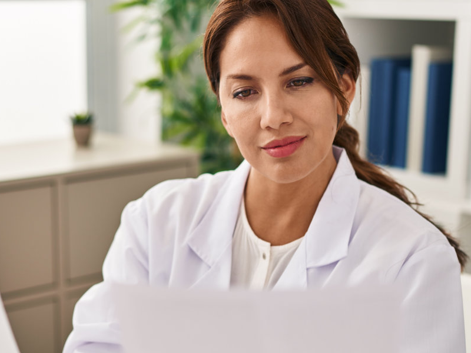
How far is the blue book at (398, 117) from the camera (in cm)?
203.9
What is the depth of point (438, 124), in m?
1.946
